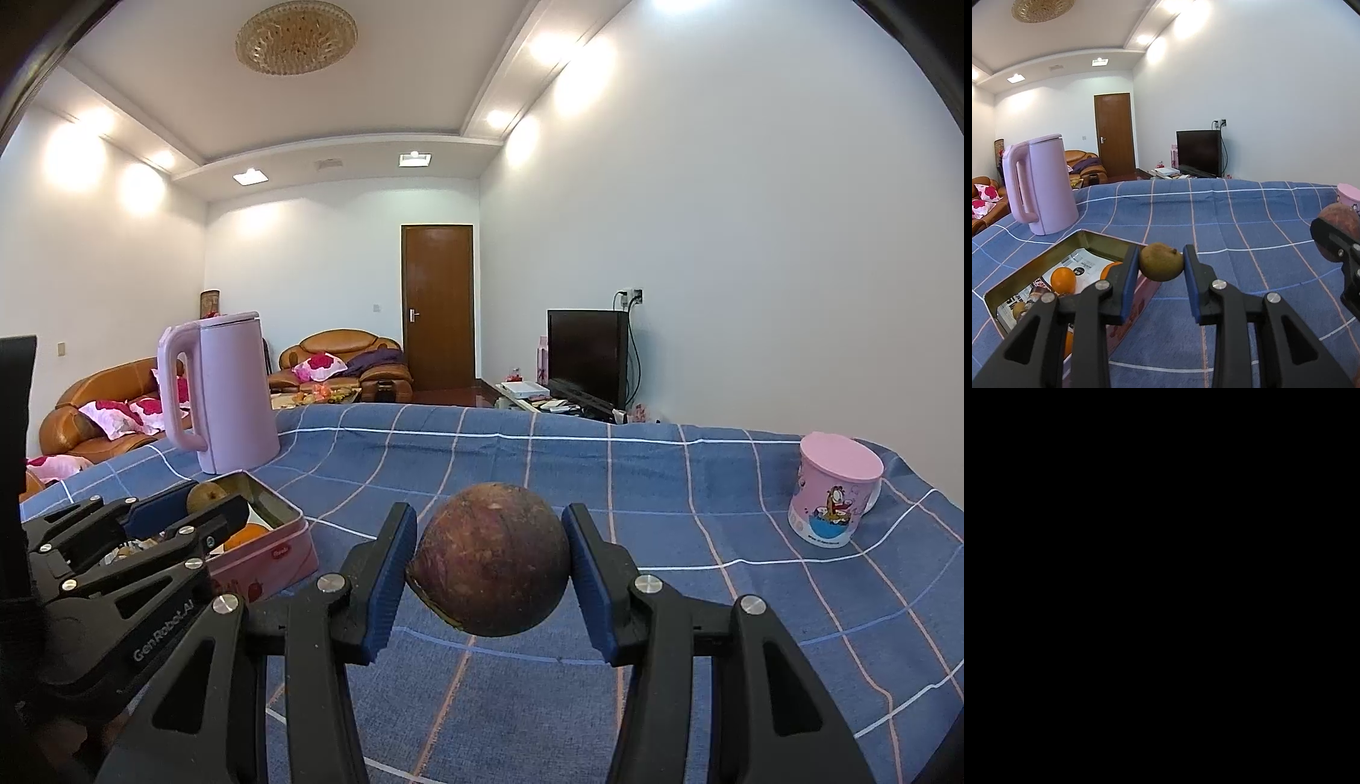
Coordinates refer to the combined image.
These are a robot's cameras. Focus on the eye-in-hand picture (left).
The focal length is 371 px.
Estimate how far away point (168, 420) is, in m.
0.334
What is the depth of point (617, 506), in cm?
34.4
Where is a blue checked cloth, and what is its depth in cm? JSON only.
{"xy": [692, 482], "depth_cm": 34.3}
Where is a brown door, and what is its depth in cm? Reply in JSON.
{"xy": [436, 304], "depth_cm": 425.7}
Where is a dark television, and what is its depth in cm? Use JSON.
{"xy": [587, 357], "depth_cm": 180.3}
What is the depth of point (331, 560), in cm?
26.4
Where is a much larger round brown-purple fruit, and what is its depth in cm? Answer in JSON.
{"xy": [492, 557], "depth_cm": 9.0}
